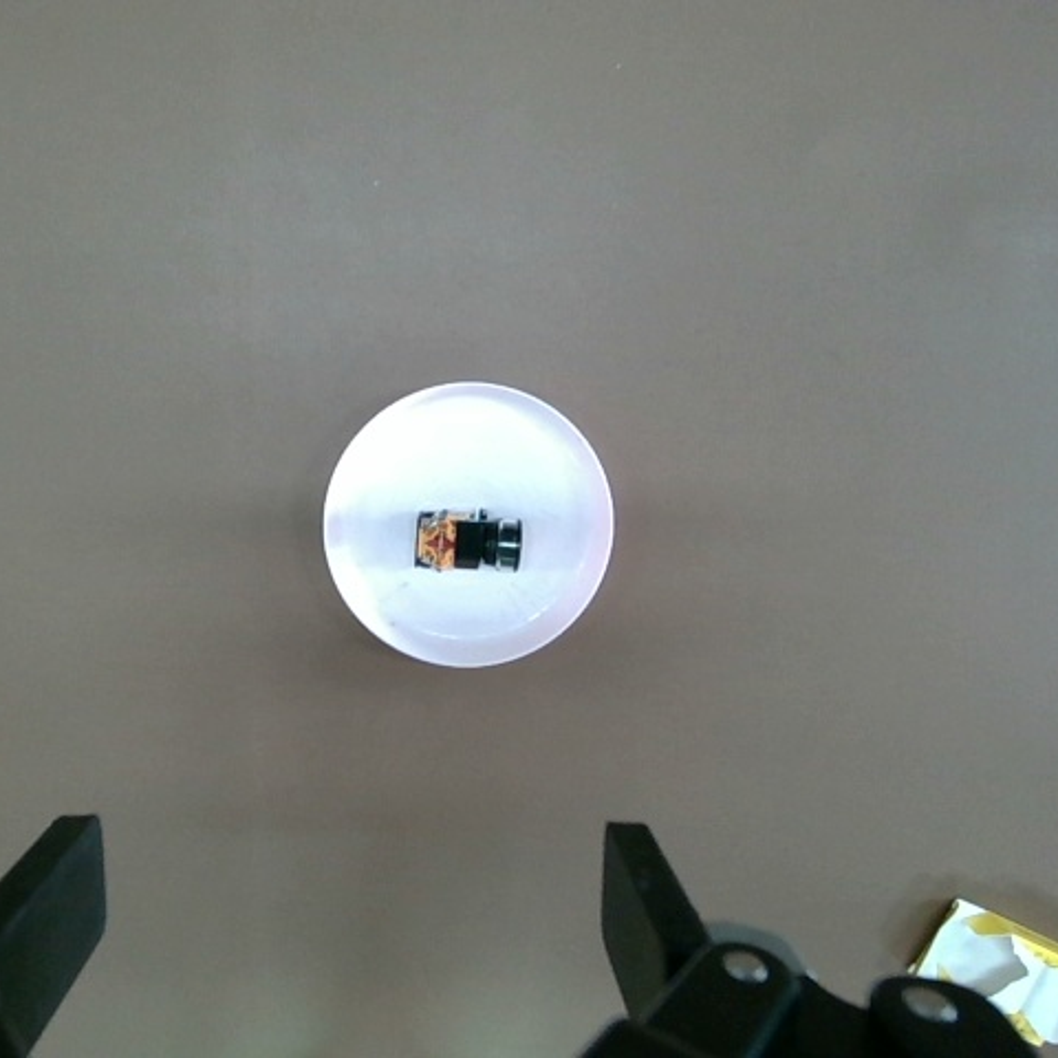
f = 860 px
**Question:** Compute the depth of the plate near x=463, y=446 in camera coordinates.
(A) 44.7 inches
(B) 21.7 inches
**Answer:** B

